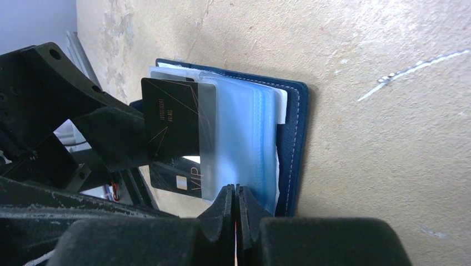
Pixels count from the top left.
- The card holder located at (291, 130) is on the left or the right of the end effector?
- right
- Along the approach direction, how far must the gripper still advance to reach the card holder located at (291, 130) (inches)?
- 0.3 in
